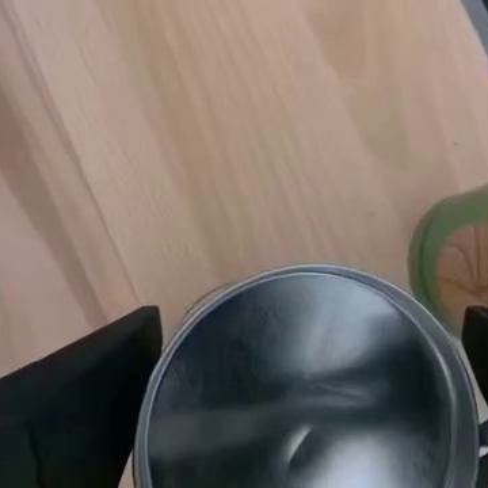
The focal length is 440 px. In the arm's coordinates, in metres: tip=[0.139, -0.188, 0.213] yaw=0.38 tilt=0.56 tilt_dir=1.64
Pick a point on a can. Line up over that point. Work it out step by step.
Can: pixel (308, 387)
Where the gripper would land: (320, 321)
Error right in the picture ≈ -0.007 m
Error up in the picture ≈ -0.013 m
Picture right, in the arm's axes = (cos(yaw), sin(yaw)) = (cos(0.38), sin(0.38)) = (0.929, 0.371)
Picture up, in the arm's axes = (-sin(yaw), cos(yaw)) = (-0.371, 0.929)
Move = error right × picture right + error up × picture up = -0.007 × (0.929, 0.371) + (-0.013) × (-0.371, 0.929) = (-0.002, -0.015) m
Target = tip + move = (0.139, -0.188) + (-0.002, -0.015) = (0.137, -0.203) m
Distance to move = √((-0.002)² + (-0.015)²) = 0.015 m
Lined up before the move (within 0.02 m)? 0.015 < 0.02, so yes
